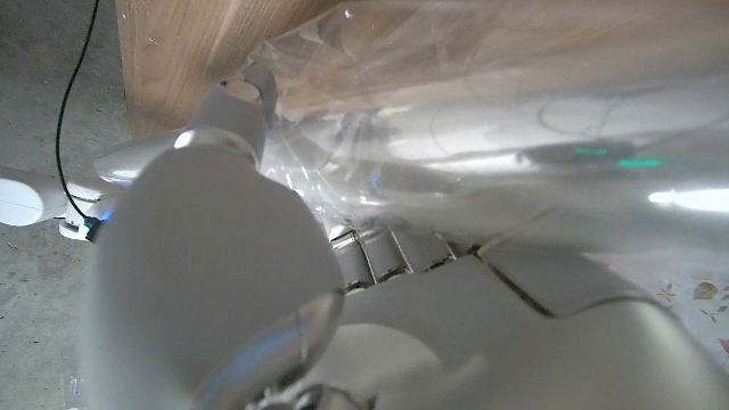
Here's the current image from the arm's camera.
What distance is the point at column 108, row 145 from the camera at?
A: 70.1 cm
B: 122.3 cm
A

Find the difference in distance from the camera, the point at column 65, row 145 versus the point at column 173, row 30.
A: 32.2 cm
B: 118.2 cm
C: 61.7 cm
A

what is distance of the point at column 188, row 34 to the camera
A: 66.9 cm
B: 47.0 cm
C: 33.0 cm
C

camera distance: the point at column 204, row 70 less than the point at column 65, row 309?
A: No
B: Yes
B

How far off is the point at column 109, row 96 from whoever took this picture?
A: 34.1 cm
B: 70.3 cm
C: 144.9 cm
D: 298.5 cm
B

